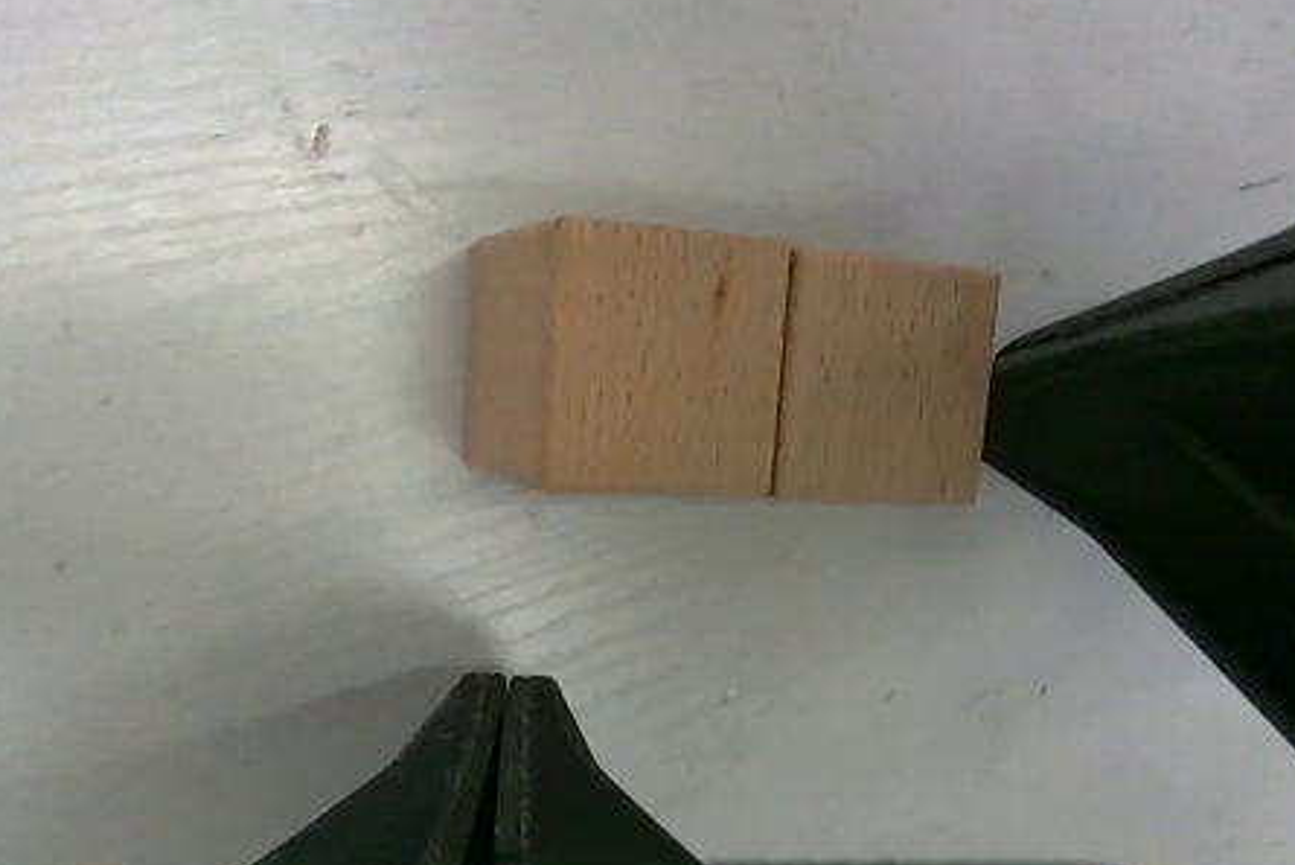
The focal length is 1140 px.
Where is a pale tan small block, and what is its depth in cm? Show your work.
Pixel: (886, 339)
Edges: (874, 503), (897, 260)
Size in the image = sqrt((897 - 874)^2 + (503 - 260)^2) = 244 px
Actual size: about 3.0 cm
Distance = focal length * actual size / size in the image = 1140 * 3.0 / 244 = 14.0 cm
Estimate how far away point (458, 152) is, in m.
0.144
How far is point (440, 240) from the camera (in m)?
0.145
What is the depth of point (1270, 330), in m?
0.118
